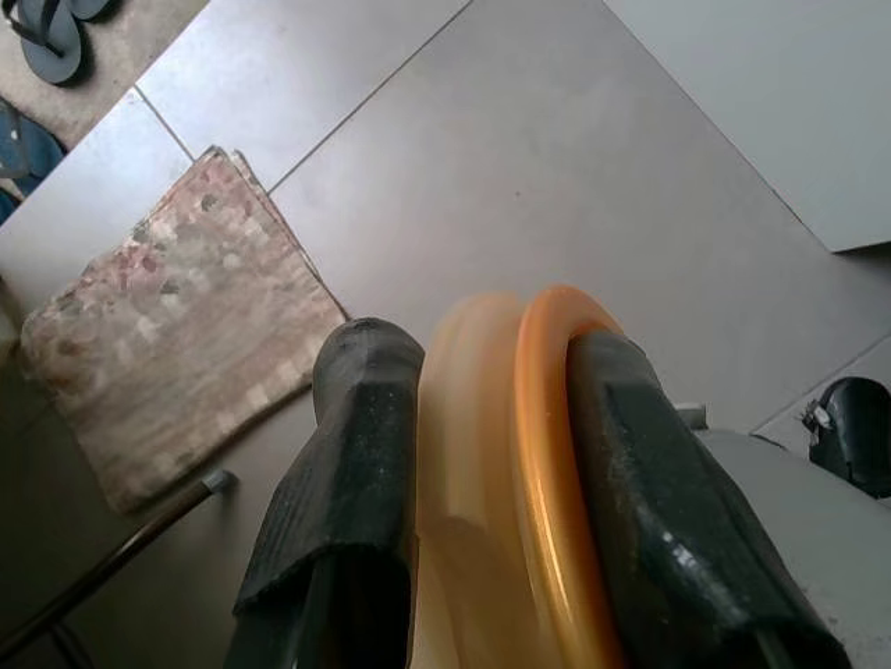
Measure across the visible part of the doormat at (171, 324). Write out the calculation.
Actual span ≈ 30.3 cm
Endpoints: (115, 248), (244, 425)
Apparent span = √((244 - 115)² + (425 - 248)²) = 219 px
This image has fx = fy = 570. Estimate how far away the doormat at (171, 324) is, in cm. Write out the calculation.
Distance = focal length × actual span / apparent span = 570 × 30.3 / 219 = 78.9 cm
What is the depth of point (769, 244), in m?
0.626
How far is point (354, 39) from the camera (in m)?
0.703
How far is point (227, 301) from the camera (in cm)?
73.9
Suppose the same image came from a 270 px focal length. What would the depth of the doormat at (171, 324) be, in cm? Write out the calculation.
Distance = focal length × actual span / apparent span = 270 × 30.3 / 219 = 37.4 cm
